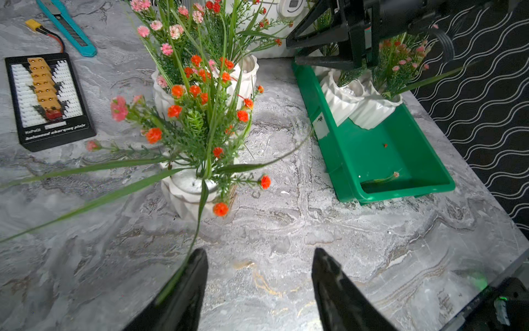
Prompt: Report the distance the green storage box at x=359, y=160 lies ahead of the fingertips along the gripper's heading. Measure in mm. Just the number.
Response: 287

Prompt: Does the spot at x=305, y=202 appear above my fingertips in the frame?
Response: yes

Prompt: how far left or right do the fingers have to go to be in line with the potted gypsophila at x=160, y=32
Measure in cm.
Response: left 9.4

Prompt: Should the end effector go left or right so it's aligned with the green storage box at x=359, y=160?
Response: right

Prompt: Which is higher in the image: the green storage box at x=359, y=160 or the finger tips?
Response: the green storage box at x=359, y=160

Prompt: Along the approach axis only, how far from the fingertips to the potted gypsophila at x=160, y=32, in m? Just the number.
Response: 0.142

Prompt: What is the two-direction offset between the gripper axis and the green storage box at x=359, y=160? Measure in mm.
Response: right 210; down 97

